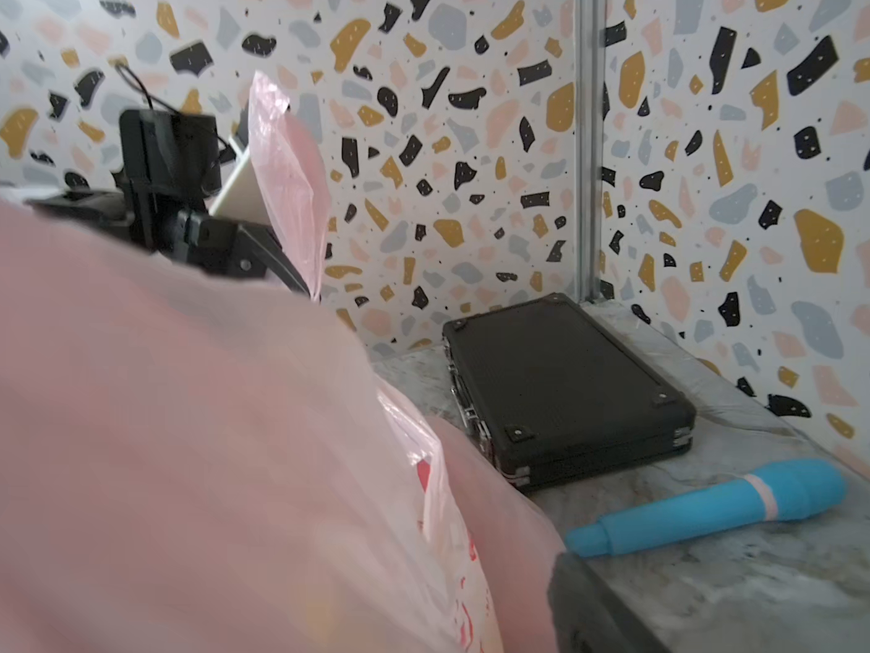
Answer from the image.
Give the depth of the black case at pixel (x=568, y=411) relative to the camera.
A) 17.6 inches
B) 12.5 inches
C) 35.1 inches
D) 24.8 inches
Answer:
A) 17.6 inches
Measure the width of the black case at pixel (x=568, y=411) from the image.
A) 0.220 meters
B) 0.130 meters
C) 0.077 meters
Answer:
A) 0.220 meters
